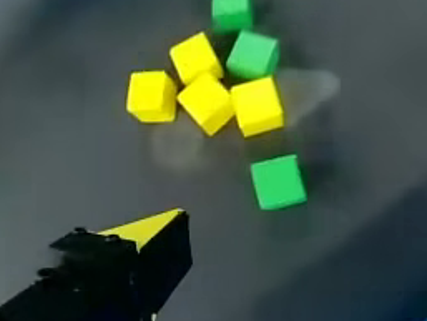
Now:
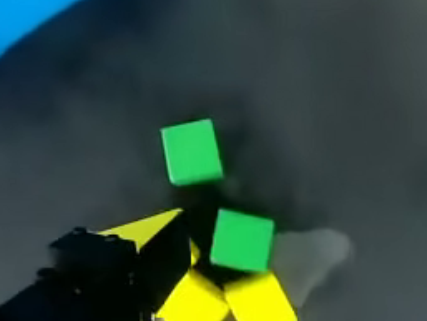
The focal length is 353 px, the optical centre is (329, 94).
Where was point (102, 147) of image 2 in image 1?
[172, 13]
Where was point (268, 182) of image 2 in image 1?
[282, 35]
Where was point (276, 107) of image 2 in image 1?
out of view
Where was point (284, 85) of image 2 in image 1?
out of view
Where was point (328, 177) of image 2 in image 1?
[327, 36]
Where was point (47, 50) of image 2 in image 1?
out of view
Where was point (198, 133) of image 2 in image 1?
out of view
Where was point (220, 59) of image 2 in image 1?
out of view
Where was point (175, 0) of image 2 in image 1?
out of view
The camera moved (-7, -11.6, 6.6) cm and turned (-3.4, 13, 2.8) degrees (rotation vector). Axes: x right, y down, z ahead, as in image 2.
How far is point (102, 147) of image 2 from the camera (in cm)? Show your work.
Same point in image 1: (172, 13)
Lens distortion: too large to triangulate
Depth by eye ≈ 18.6 cm
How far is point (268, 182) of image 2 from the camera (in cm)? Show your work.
Same point in image 1: (282, 35)
Lens distortion: small
Corrected for the turn = (282, 35) rotated by (3.4, -13, -2.8) degrees = (192, 14)
Parallax in y = 14 - 182 = -168 px
Pixels from centre = 14 - 94 = -80 px
Depth = (focal length * move down - pixels from centre * move ahead) / parallax = (353 * (-11.6) - (-80) * 6.6) / (-168) = (-4094.8 - (-528)) / (-168) = -3566.8 / (-168) = 21.2 cm
